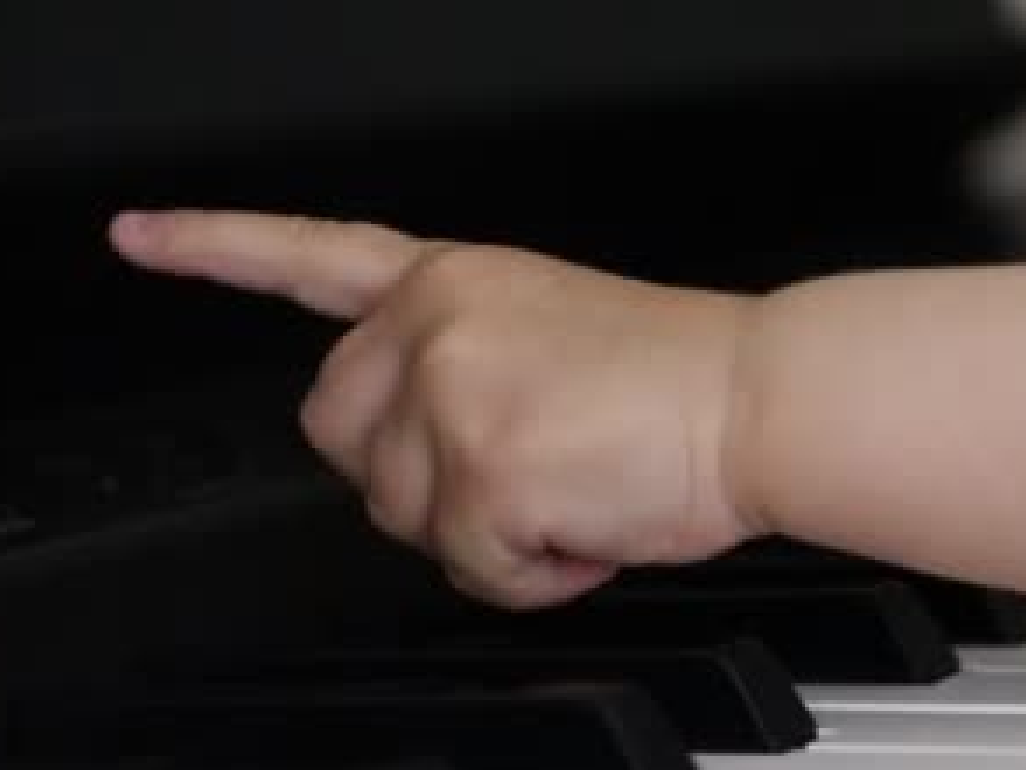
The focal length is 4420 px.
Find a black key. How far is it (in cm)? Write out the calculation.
Position in the image: (393, 729)
Edge pixels: (15, 715), (688, 757)
Span in pixels = sqrt((688 - 15)^2 + (757 - 715)^2) = 674 px
Physical span: about 8.8 cm
Distance from the camera = focal length * physical span / span in pixels = 4420 * 8.8 / 674 = 57.7 cm
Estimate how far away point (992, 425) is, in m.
0.590
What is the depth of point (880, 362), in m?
0.595
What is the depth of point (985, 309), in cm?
59.7
